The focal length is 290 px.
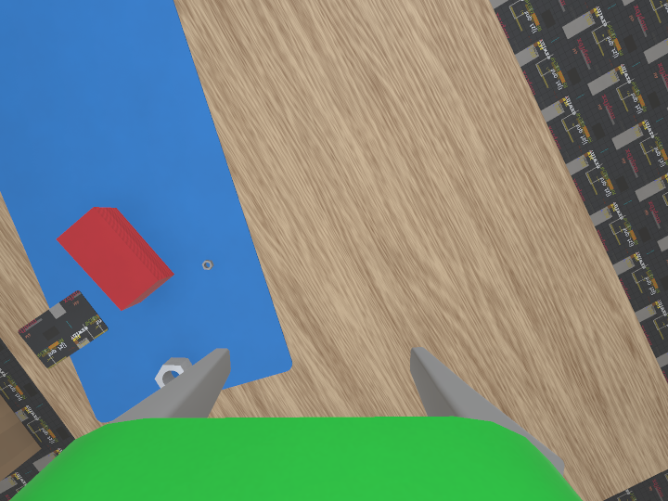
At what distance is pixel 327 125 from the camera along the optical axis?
0.302 metres

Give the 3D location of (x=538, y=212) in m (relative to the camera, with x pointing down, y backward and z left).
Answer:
(-0.040, -0.314, -0.219)

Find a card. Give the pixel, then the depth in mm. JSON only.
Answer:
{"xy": [63, 329], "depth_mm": 323}

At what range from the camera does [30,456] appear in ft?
3.865

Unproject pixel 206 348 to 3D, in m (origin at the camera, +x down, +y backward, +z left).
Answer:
(0.109, -0.328, 0.142)

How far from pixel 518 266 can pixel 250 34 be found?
0.369m

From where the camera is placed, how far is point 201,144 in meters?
0.302

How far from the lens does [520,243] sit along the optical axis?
1.042 feet

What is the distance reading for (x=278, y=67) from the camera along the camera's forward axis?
29.6 centimetres

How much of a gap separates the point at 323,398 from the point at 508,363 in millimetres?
215

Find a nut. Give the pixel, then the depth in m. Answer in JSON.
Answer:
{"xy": [211, 264], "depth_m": 0.312}

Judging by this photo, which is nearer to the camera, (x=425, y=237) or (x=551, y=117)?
(x=425, y=237)

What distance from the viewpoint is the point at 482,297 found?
12.77 inches

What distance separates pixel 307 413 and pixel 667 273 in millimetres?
1569

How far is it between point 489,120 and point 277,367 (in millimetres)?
349

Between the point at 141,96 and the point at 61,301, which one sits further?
the point at 61,301

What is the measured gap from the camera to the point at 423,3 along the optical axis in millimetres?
289

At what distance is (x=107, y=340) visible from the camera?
0.326m

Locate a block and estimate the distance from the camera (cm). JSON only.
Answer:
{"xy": [115, 256], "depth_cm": 28.5}

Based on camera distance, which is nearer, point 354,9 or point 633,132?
point 354,9
